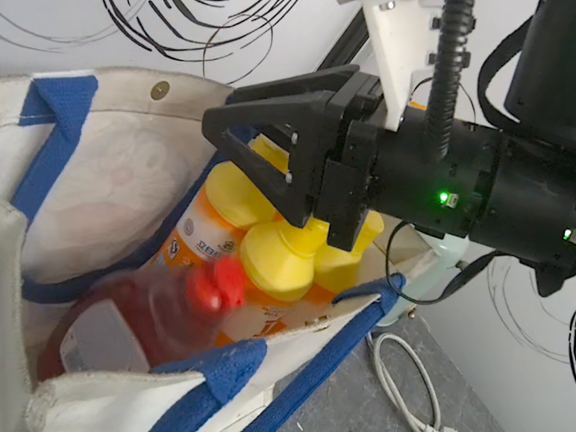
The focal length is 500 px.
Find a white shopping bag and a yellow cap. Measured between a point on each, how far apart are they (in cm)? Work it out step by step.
White shopping bag: at (25, 184), depth: about 27.3 cm
Yellow cap: at (279, 249), depth: about 31.6 cm
Gap in the image plane: about 14.2 cm
Depth gap = 31.6 - 27.3 = 4.3 cm
Distance = sqrt(gap in the image plane^2 + depth gap^2) = sqrt(14.2^2 + 4.3^2) = 14.8 cm
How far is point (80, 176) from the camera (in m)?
0.327
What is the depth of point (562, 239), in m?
0.231
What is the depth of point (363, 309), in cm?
29.6
